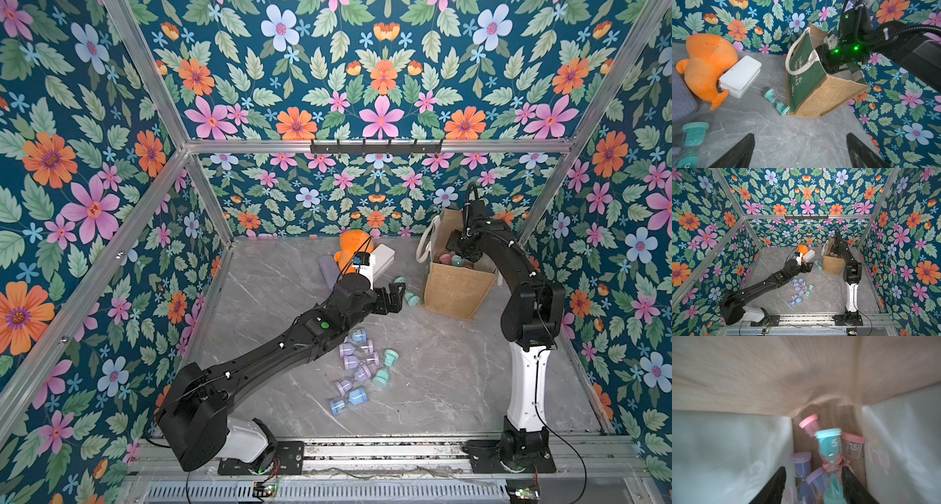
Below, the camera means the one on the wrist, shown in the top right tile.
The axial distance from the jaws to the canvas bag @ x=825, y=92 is 176 millimetres.
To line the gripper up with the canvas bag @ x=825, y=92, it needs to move 68 millimetres right.
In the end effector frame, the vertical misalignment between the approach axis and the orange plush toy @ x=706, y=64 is 17 millimetres up.
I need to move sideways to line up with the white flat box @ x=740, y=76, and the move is 199 millimetres left.
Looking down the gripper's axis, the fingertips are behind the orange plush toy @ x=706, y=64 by 197 millimetres.
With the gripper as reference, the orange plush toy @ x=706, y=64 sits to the left.
